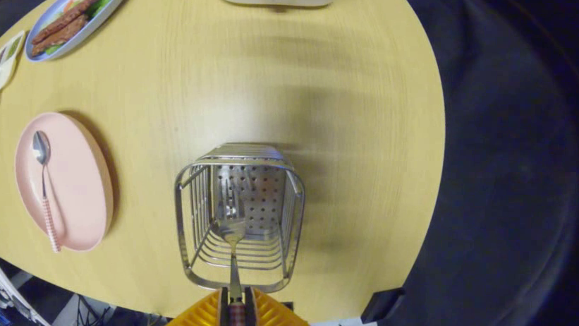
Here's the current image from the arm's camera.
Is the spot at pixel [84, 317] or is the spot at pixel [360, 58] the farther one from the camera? The spot at pixel [84, 317]
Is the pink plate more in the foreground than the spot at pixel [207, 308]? No
